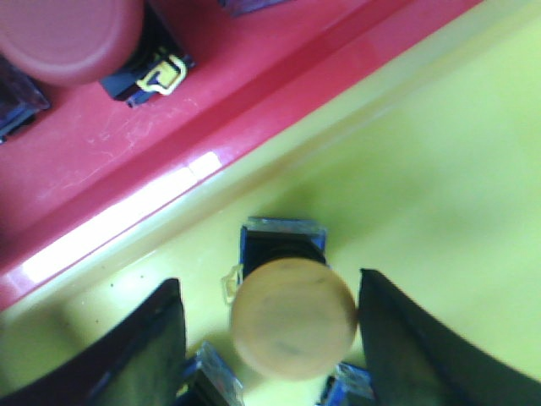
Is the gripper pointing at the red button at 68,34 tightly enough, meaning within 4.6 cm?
no
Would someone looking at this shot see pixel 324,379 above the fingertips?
No.
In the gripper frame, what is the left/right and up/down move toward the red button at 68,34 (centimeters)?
In the end effector's frame, pointing the fingers straight at the red button at 68,34 calls for a shift of 5.3 cm left and 7.1 cm up.
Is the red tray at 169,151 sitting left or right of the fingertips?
I'm going with left.
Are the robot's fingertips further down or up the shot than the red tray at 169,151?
The robot's fingertips are further down in the shot.
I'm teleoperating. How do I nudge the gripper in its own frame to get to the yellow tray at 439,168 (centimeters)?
It needs 7.6 cm right, 1.3 cm up and 8.8 cm forward.
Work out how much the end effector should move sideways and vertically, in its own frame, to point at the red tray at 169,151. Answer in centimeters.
To line the gripper up with the red tray at 169,151 in its own frame, it should move 4.3 cm left and 2.7 cm up.
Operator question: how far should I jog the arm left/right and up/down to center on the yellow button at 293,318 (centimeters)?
That's 0.5 cm right and 0.7 cm down.
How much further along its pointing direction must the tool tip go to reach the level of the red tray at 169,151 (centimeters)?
About 6.6 cm.
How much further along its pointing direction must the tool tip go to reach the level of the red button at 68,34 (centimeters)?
Still 1.3 cm.
